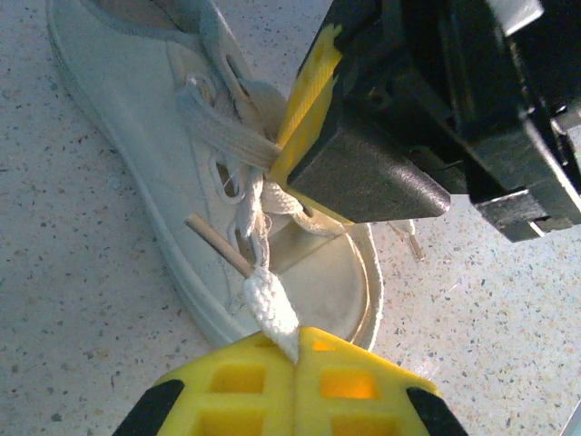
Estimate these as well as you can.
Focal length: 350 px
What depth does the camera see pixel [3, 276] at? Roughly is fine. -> 0.17 m.
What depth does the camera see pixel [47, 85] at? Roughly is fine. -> 0.21 m.
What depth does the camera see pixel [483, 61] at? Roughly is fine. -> 0.06 m.
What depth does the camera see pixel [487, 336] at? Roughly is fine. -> 0.23 m.
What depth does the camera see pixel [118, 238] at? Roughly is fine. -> 0.19 m.
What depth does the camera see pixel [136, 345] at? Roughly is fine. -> 0.17 m.
